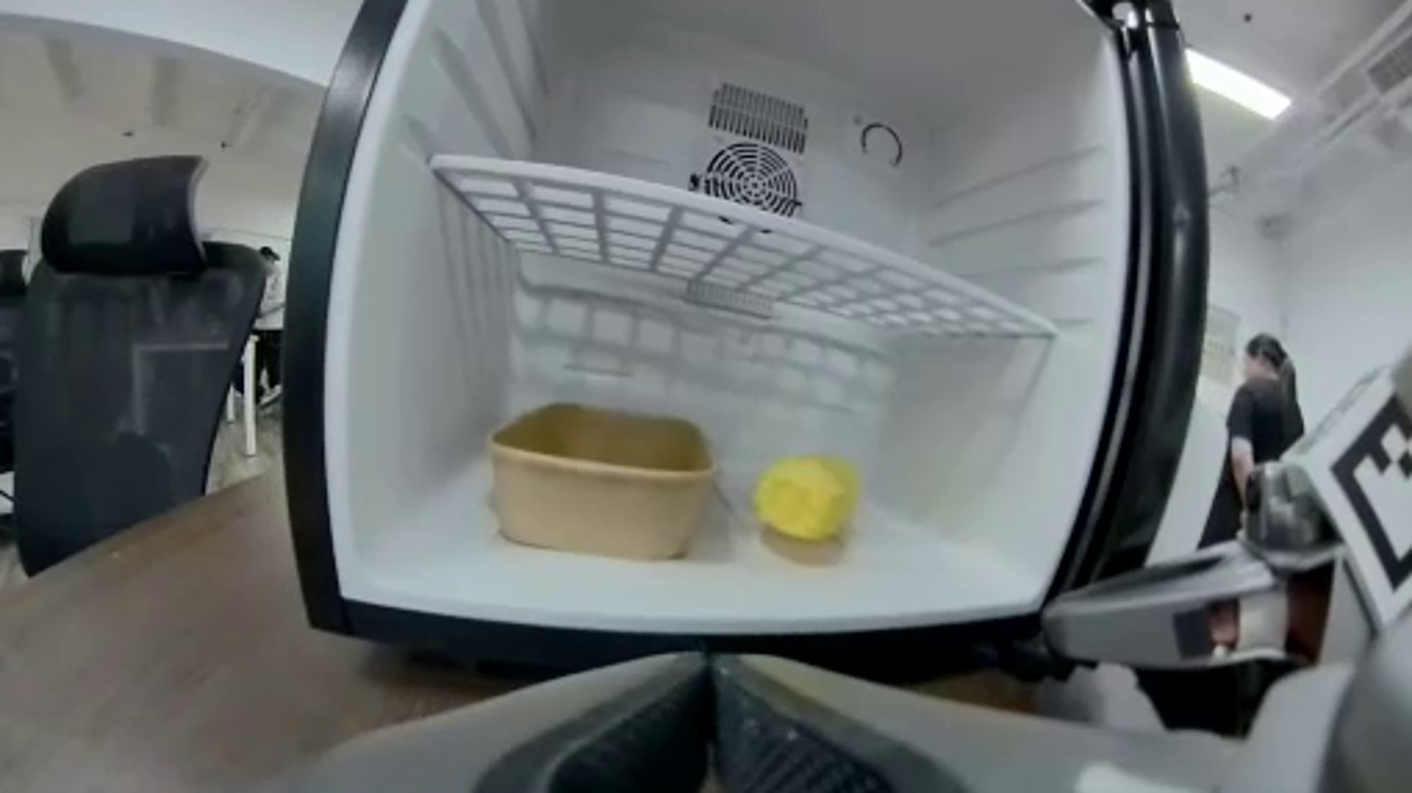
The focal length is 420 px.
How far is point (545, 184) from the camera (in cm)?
15.7
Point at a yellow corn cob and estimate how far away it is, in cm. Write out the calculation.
Pixel: (805, 497)
Opposite edges: (794, 541), (815, 458)
Apparent span = √((815 − 794)² + (541 − 458)²) = 86 px
Physical span ≈ 4.8 cm
Depth = focal length × physical span ÷ apparent span = 420 × 4.8 ÷ 86 = 23.4 cm
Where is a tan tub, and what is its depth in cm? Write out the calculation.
Pixel: (597, 478)
Opposite edges: (492, 467), (709, 495)
Apparent span = √((709 − 492)² + (495 − 467)²) = 219 px
Physical span ≈ 10.2 cm
Depth = focal length × physical span ÷ apparent span = 420 × 10.2 ÷ 219 = 19.6 cm
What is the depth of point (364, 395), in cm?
13.2
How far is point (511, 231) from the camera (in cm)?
23.5
